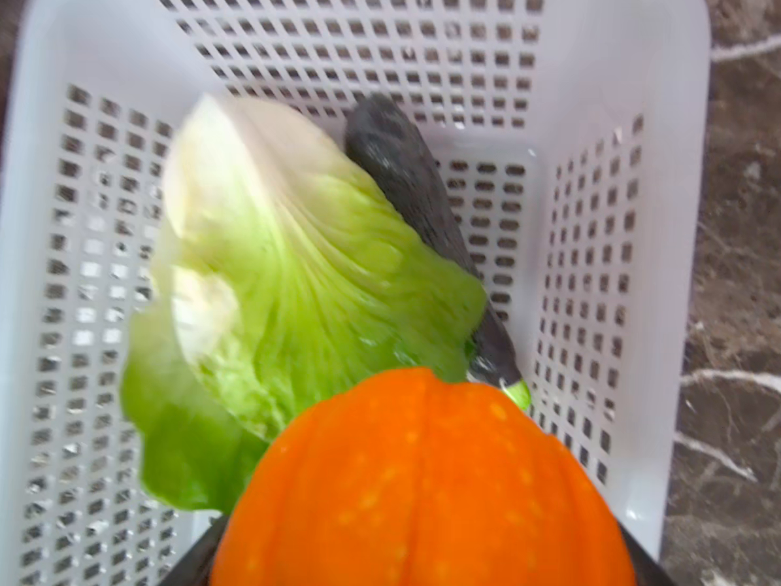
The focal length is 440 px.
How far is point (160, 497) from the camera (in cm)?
17.3
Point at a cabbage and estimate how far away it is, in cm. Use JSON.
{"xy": [286, 273], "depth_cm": 17.4}
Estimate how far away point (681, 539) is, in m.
0.23
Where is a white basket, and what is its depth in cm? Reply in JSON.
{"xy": [8, 300], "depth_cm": 18.6}
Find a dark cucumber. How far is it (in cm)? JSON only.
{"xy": [402, 171], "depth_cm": 21.1}
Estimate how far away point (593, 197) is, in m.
0.18
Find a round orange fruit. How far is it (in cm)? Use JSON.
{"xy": [419, 524], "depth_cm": 6.2}
